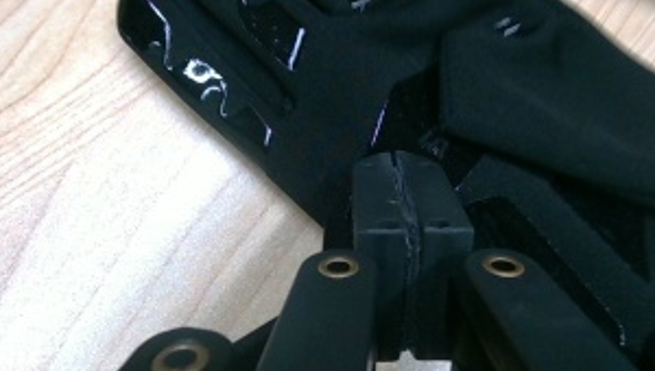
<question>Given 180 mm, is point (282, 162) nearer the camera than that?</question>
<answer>Yes.</answer>
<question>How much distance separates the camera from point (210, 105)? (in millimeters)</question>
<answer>Approximately 122 mm.</answer>
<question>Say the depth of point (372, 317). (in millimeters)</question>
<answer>Approximately 65 mm.</answer>
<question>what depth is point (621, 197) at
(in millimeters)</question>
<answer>Approximately 111 mm.</answer>
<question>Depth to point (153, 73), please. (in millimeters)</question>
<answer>Approximately 127 mm.</answer>
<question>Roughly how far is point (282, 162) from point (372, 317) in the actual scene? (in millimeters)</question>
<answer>Approximately 51 mm.</answer>
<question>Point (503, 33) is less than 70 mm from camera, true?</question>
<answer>No.</answer>
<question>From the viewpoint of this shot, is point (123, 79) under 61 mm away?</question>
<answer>No.</answer>
